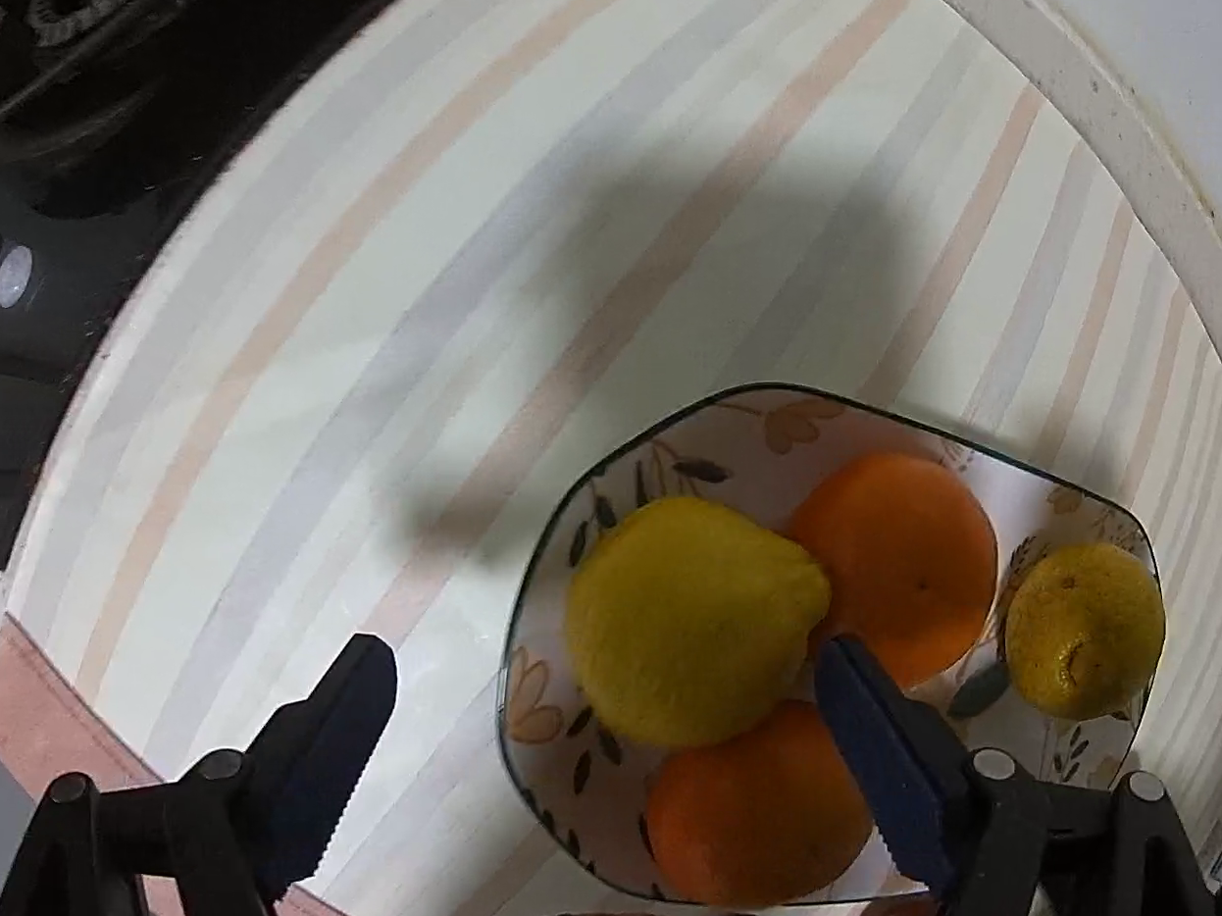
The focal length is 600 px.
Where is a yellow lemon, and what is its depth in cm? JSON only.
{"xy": [693, 610], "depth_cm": 11.3}
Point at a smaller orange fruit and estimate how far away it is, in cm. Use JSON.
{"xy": [758, 818], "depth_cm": 12.2}
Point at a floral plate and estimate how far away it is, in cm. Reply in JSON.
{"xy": [758, 446], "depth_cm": 16.2}
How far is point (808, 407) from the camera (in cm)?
15.5
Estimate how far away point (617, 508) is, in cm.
15.2
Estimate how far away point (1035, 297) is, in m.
0.193
